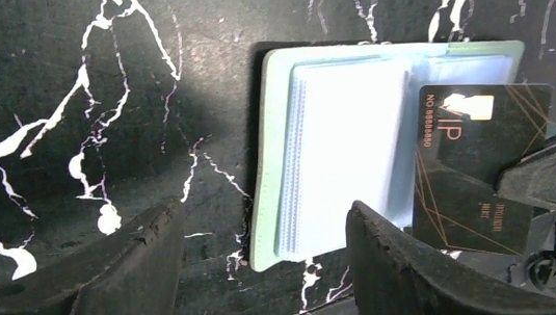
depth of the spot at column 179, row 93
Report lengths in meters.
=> Around 0.165 m
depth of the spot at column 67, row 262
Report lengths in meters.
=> Around 0.090 m
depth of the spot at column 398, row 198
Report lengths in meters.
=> Around 0.235 m
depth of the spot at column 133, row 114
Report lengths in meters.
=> Around 0.160 m
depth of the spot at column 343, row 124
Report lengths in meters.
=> Around 0.197 m
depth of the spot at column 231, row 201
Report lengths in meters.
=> Around 0.197 m
